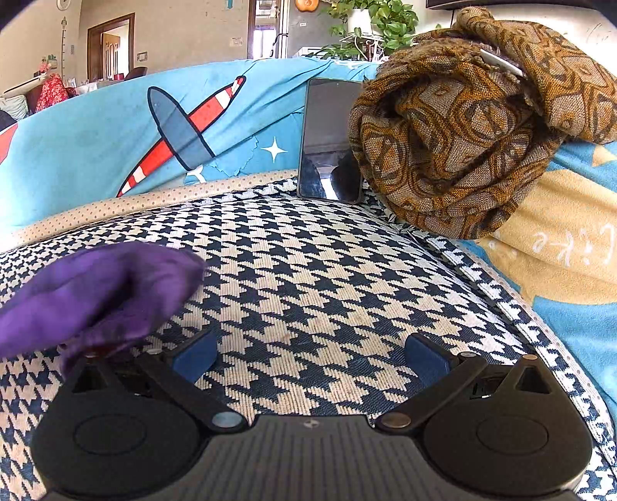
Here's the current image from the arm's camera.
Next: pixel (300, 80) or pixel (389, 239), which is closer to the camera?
pixel (389, 239)
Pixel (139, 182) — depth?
29.1 centimetres
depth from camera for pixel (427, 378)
10.8 centimetres
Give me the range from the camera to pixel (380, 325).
18.1 centimetres
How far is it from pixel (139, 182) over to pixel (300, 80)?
24.0 centimetres
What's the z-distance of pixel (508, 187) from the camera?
15.9 centimetres
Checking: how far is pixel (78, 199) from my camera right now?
26.3 centimetres
